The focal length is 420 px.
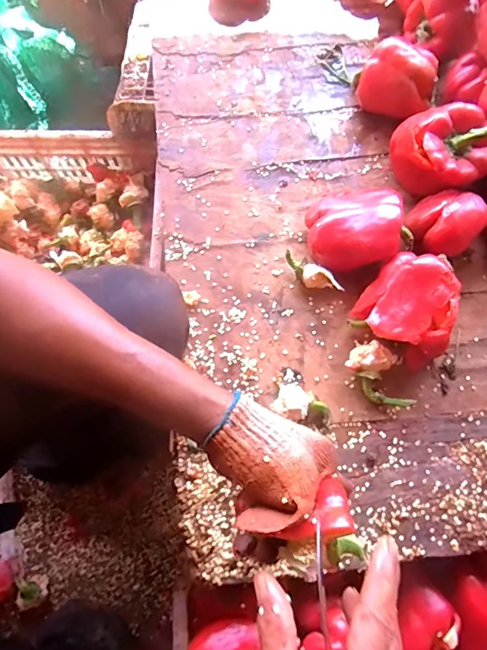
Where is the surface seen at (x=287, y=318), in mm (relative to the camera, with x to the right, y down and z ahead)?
(53, -8, 509)

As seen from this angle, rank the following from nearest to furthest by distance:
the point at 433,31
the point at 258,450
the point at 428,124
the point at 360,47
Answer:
the point at 258,450 → the point at 428,124 → the point at 433,31 → the point at 360,47

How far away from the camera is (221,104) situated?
0.60 metres

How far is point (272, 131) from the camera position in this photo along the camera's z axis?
590 mm

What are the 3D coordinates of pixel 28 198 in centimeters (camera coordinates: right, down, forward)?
(-35.4, -20.8, 69.7)

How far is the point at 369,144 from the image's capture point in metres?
0.59

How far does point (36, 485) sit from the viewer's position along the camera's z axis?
77.5 cm

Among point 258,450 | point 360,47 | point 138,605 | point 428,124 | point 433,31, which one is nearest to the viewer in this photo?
point 258,450

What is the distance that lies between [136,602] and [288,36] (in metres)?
0.96

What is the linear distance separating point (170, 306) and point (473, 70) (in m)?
0.52

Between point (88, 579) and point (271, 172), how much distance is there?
0.74 metres

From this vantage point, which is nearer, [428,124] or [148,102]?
[428,124]

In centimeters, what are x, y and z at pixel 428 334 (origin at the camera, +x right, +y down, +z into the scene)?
(19.1, 1.0, 43.6)

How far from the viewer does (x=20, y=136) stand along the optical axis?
0.67 metres

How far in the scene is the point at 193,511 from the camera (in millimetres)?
443

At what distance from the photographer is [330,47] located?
65.1 centimetres

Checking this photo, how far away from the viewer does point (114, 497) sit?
774mm

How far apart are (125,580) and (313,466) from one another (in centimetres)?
60.5

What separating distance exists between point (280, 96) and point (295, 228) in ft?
0.71

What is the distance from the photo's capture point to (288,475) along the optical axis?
297 mm

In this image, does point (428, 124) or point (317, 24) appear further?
point (317, 24)

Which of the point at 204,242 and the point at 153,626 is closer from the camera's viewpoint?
the point at 204,242

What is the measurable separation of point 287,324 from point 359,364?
97 mm
